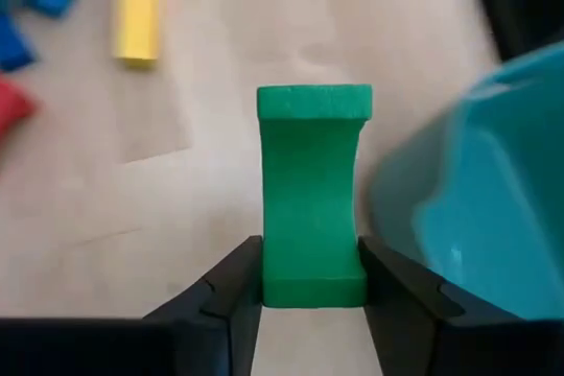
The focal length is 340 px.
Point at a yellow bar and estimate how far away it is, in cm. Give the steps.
Pixel: (137, 24)
Edges: (117, 33), (158, 33)
Size in the image = 158 − 117 = 41 px
Physical size ≈ 2.7 cm
Depth = focal length × physical size ÷ size in the image = 340 × 2.7 ÷ 41 = 22.4 cm
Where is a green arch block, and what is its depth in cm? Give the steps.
Pixel: (313, 116)
Edges: (314, 86), (314, 307)
Size in the image = 307 − 86 = 221 px
Physical size ≈ 5.8 cm
Depth = focal length × physical size ÷ size in the image = 340 × 5.8 ÷ 221 = 8.9 cm
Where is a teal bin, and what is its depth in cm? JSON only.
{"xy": [492, 212], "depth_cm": 29.9}
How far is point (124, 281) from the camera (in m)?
0.223
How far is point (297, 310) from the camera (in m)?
0.248
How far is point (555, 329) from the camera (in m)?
0.037
